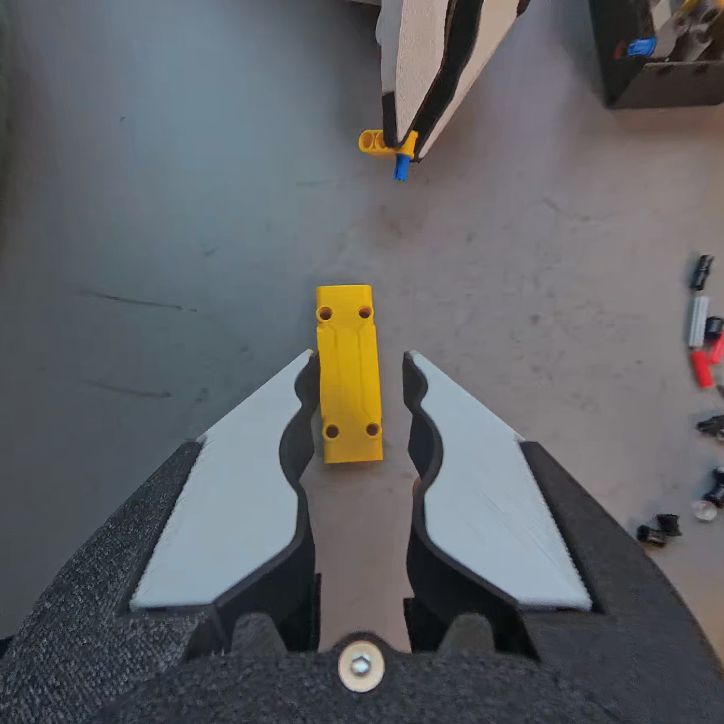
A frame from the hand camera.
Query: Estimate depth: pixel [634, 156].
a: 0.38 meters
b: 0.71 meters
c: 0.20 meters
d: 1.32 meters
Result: c
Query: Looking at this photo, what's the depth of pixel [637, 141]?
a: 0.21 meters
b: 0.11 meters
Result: a
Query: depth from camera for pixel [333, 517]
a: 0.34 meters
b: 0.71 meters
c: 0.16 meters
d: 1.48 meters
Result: c
